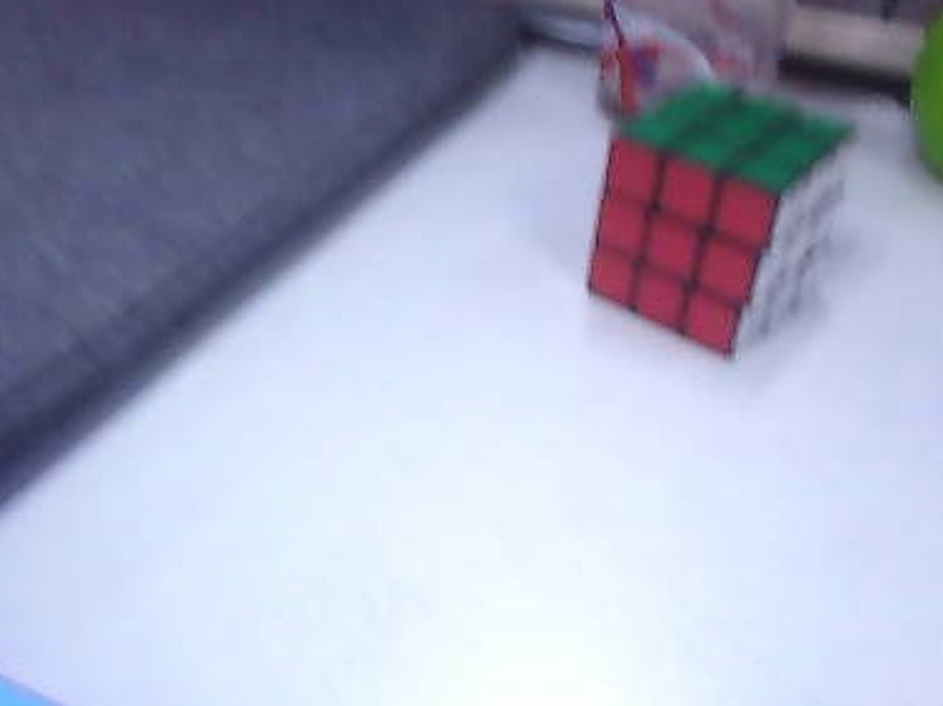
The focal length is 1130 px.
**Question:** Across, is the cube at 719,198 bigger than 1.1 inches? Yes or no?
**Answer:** yes

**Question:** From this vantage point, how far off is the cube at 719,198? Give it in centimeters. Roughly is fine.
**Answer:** 32 centimeters

